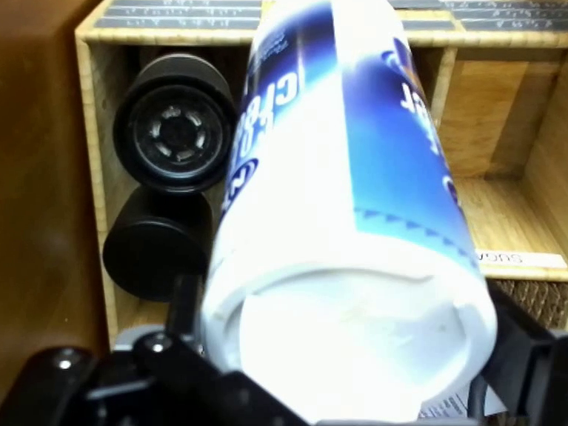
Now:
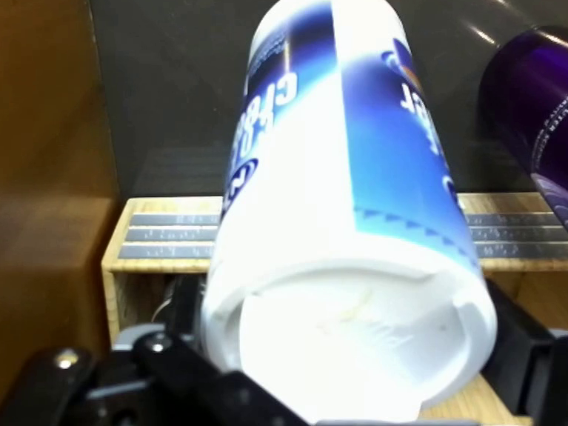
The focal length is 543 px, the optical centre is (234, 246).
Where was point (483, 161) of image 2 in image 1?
out of view
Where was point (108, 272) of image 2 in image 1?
[83, 42]
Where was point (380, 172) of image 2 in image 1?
moved
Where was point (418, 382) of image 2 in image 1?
moved
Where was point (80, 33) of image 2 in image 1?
out of view
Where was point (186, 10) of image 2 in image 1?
out of view
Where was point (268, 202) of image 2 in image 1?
moved
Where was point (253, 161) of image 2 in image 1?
moved
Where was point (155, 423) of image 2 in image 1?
on the gripper
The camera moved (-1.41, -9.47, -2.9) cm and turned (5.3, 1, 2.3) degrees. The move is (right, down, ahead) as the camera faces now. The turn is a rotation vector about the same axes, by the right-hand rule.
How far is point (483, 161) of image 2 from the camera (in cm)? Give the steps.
Match in image 1: out of view, so can't triangulate
Depth ≈ 37.0 cm
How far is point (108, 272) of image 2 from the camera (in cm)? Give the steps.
Match in image 1: (83, 42)
Lens distortion: small
Corrected for the turn = (83, 42) rotated by (-5.3, -1, -2.3) degrees = (70, 103)
Parallax in y = 103 - 272 = -169 px
Pixels from centre = 103 - 246 = -143 px
Depth = (focal length · move down - pixels from centre · move ahead) / parallax = (543 · (-9.47) - (-143) · (-2.9)) / (-169) = (-5142.21 - 414.7) / (-169) = -5556.91 / (-169) = 32.9 cm
